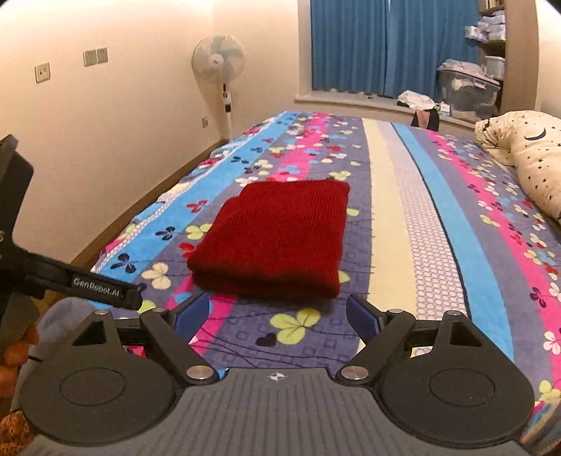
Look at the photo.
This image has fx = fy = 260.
Where in the image can you see a folded red knit?

(277, 241)

Can you see a floral blanket?

Yes

Which sits further from the lens, the surface at (291, 286) or the surface at (106, 365)? Reply in plain English.

It's the surface at (291, 286).

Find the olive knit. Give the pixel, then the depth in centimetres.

I can't answer that: there isn't an olive knit in the photo.

Estimate how far from the lens the surface at (52, 213) is. Round it. Reply in plain English.

Looks like 96cm.

